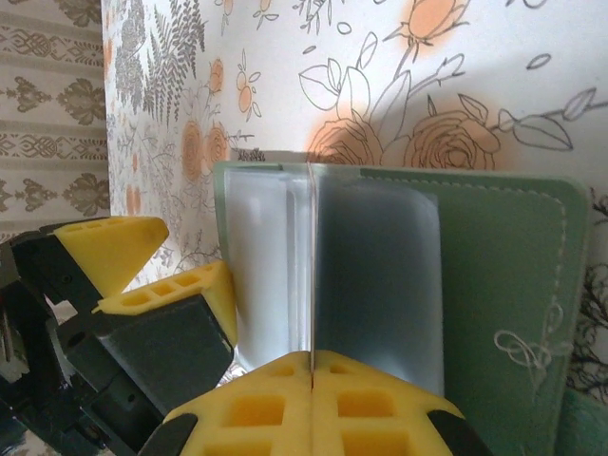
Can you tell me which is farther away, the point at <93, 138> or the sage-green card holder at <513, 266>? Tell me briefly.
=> The farther one is the point at <93, 138>.
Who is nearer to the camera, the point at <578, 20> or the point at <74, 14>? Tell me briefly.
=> The nearer one is the point at <578, 20>.
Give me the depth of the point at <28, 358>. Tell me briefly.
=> Somewhere near 15.3 centimetres.
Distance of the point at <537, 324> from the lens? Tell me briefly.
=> The point at <537, 324> sits about 7.4 centimetres away.
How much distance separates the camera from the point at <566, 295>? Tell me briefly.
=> About 7.0 centimetres.
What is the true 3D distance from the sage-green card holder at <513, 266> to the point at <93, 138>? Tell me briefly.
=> Looks like 63.9 centimetres.
